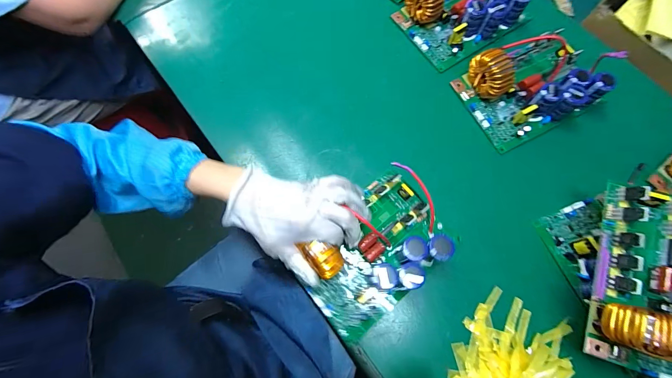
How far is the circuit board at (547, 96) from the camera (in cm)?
45.1
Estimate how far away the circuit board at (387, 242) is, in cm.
38.5
